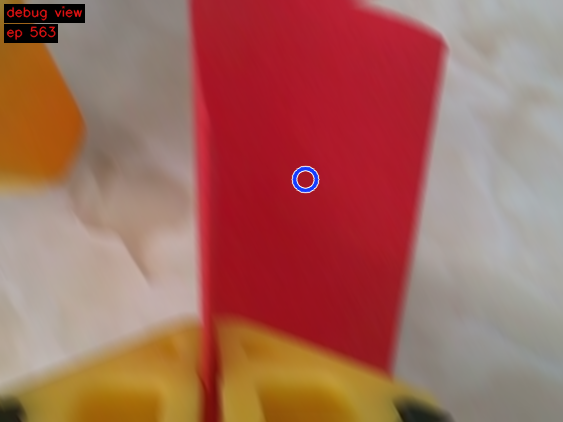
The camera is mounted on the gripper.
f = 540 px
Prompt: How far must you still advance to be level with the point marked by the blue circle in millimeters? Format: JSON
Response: {"result_mm": 55}

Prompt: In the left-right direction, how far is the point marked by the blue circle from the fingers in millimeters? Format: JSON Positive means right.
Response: {"right_mm": 25}

